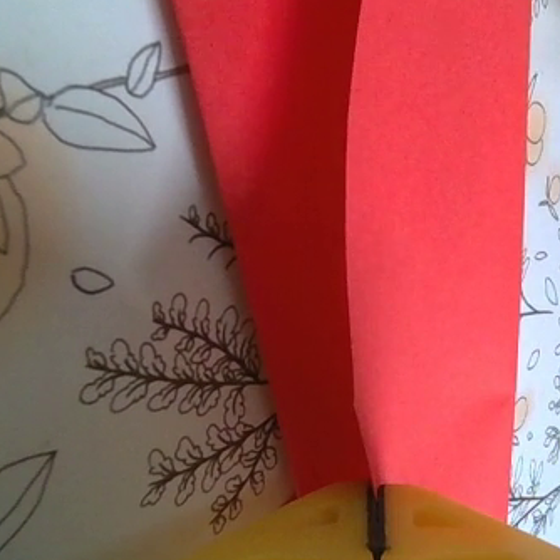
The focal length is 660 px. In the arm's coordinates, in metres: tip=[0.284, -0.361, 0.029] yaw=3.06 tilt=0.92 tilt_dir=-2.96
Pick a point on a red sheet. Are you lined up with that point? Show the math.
Red sheet: pixel (351, 9)
Where the gripper would land if lowered vertically: (310, 487)
Error right in the image ~ 0.002 m
Error up in the image ~ 0.069 m
Image right, in the arm's axes = (cos(yaw), sin(yaw)) = (cos(3.06), sin(3.06)) = (-0.997, 0.082)
Image up, in the arm's axes = (-sin(yaw), cos(yaw)) = (-0.082, -0.997)
Move = error right * image right + error up * image up = 0.002 * (-0.997, 0.082) + 0.069 * (-0.082, -0.997) = (-0.008, -0.069) m
Goal = tip + move = (0.284, -0.361) + (-0.008, -0.069) = (0.276, -0.430) m
Distance to move = sqrt((-0.008)**2 + (-0.069)**2) = 0.069 m
Lined up (within 0.02 m)? 0.069 >= 0.02, so no
